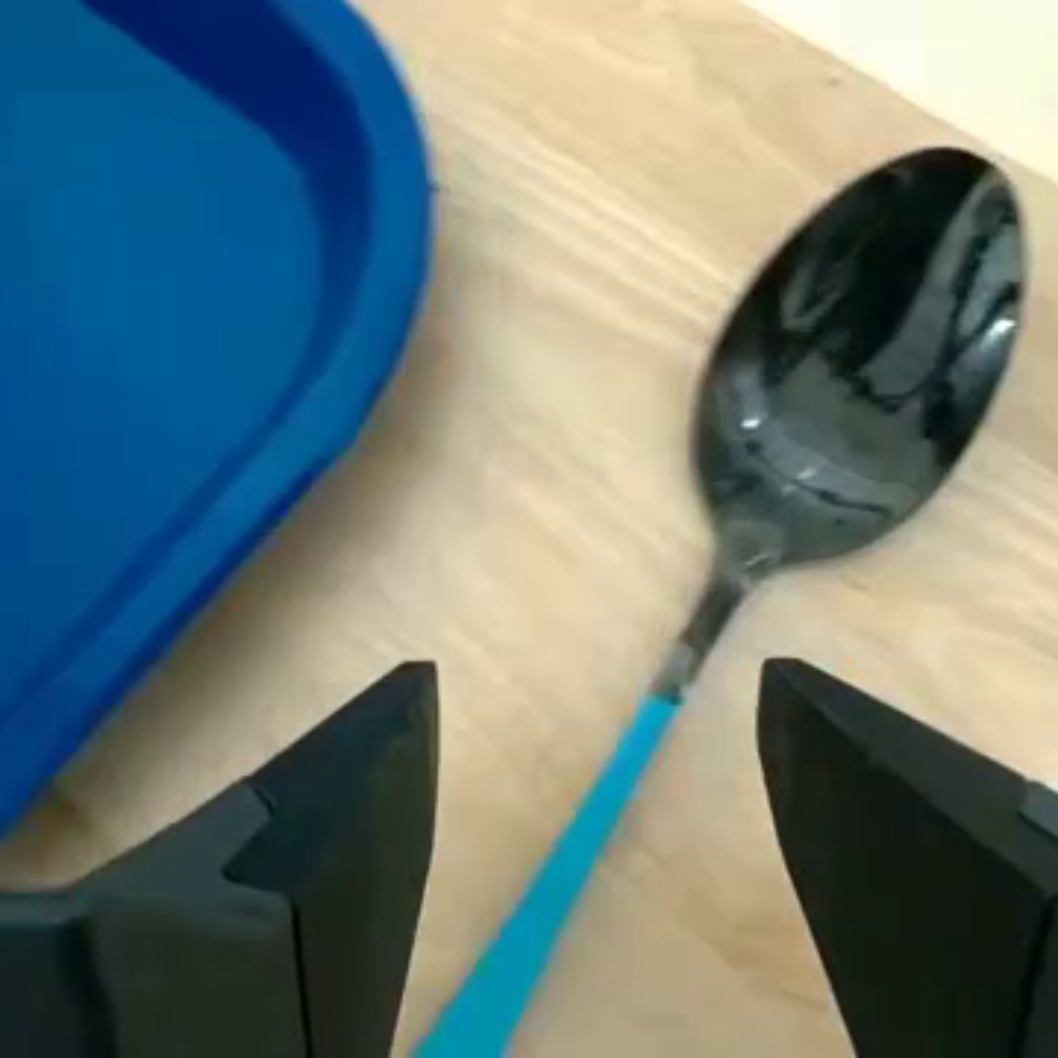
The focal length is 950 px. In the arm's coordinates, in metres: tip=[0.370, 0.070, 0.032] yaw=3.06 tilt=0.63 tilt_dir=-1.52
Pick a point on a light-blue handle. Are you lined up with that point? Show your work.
Light-blue handle: pixel (530, 936)
Where the gripper would land if lowered straight down: (596, 717)
Error right in the image ≈ -0.011 m
Error up in the image ≈ -0.031 m
Image right, in the arm's axes = (cos(yaw), sin(yaw)) = (cos(3.06), sin(3.06)) = (-0.997, 0.082)
Image up, in the arm's axes = (-sin(yaw), cos(yaw)) = (-0.082, -0.997)
Move = error right × image right + error up × image up = -0.011 × (-0.997, 0.082) + (-0.031) × (-0.082, -0.997) = (0.014, 0.030) m
Goal = tip + move = (0.370, 0.070) + (0.014, 0.030) = (0.384, 0.100) m
Distance to move = √(0.014² + 0.030²) = 0.033 m
Lined up (within 0.02 m)? 0.033 ≥ 0.02, so no
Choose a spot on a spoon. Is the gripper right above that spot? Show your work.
Spoon: pixel (868, 336)
Where the gripper would land if lowered straight down: (596, 717)
Error right in the image ≈ 0.040 m
Error up in the image ≈ 0.052 m
Image right, in the arm's axes = (cos(yaw), sin(yaw)) = (cos(3.06), sin(3.06)) = (-0.997, 0.082)
Image up, in the arm's axes = (-sin(yaw), cos(yaw)) = (-0.082, -0.997)
Move = error right × image right + error up × image up = 0.040 × (-0.997, 0.082) + 0.052 × (-0.082, -0.997) = (-0.044, -0.049) m
Goal = tip + move = (0.370, 0.070) + (-0.044, -0.049) = (0.326, 0.021) m
Distance to move = √((-0.044)² + (-0.049)²) = 0.066 m
Lined up (within 0.02 m)? 0.066 ≥ 0.02, so no
